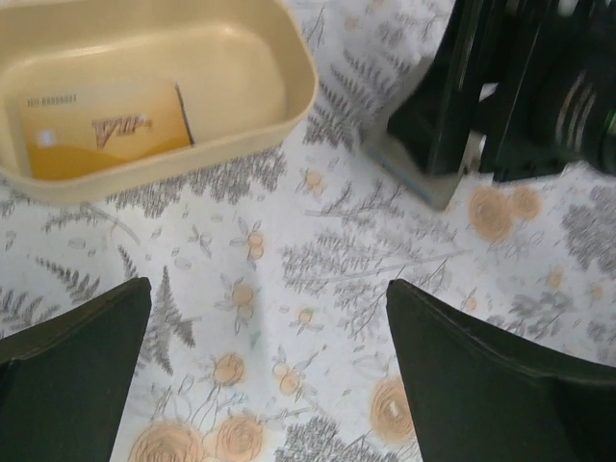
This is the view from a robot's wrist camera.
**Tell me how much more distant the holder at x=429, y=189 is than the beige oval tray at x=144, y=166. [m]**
0.103 meters.

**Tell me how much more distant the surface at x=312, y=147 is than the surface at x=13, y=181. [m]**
0.112 meters.

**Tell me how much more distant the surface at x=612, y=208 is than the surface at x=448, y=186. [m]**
0.086 meters.

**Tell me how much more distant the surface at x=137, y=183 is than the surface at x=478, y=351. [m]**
0.138 meters.

